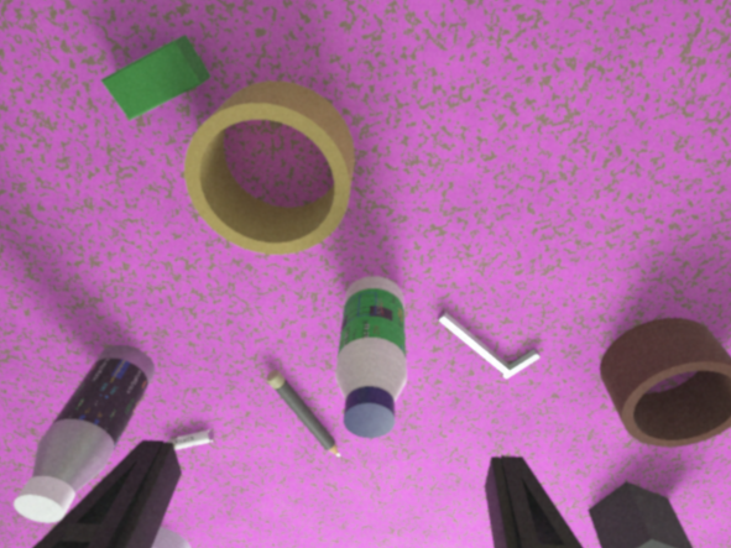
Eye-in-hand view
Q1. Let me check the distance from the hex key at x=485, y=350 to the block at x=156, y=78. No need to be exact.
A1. 30 centimeters

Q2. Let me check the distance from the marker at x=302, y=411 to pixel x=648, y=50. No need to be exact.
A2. 37 centimeters

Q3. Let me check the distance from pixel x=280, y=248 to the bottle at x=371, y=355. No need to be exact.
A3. 9 centimeters

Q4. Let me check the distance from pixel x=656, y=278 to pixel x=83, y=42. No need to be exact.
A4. 41 centimeters

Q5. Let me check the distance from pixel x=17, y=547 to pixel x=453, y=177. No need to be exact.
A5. 66 centimeters

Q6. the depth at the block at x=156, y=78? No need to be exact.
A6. 28 centimeters

